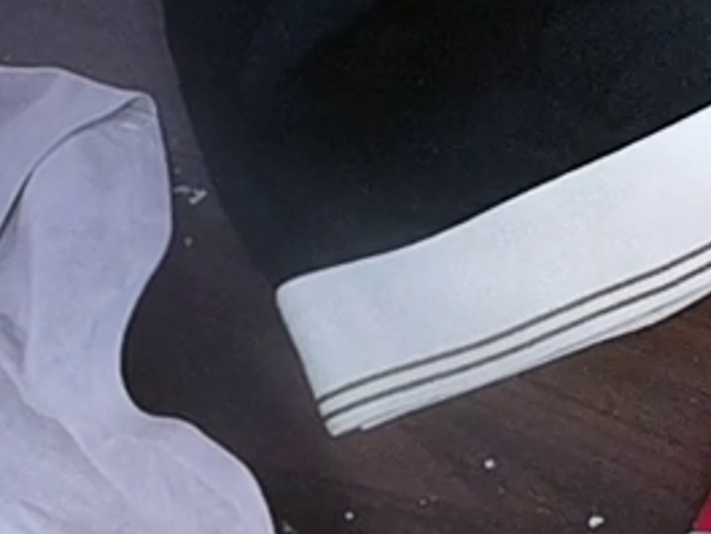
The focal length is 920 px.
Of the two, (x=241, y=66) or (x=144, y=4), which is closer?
(x=241, y=66)

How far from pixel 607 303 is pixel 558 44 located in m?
0.058

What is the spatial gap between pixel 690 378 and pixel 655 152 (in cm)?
5.7

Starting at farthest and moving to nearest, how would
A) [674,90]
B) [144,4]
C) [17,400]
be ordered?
[144,4] → [17,400] → [674,90]

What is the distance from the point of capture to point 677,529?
0.196 metres

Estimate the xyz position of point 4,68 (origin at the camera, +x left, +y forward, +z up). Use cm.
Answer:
(9.8, 24.3, 5.8)

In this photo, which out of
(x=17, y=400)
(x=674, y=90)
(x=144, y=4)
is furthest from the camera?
(x=144, y=4)

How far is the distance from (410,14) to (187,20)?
65 millimetres

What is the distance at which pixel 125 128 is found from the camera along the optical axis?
0.238 meters

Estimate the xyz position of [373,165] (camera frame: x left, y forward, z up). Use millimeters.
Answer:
(-4, 206, 23)

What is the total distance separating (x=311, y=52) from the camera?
0.664 feet

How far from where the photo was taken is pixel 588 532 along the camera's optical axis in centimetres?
19.7

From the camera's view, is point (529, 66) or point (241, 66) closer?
point (529, 66)

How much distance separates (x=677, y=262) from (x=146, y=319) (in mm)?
124

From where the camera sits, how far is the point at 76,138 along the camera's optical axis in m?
0.237

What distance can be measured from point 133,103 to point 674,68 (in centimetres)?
13.9

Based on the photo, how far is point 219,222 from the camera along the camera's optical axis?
0.227 meters

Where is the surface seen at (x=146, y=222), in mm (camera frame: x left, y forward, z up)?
(52, 225, 11)

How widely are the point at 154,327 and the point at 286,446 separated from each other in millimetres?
44

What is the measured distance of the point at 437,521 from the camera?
19.9 cm

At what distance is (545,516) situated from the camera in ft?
0.651

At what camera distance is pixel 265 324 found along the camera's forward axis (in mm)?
217
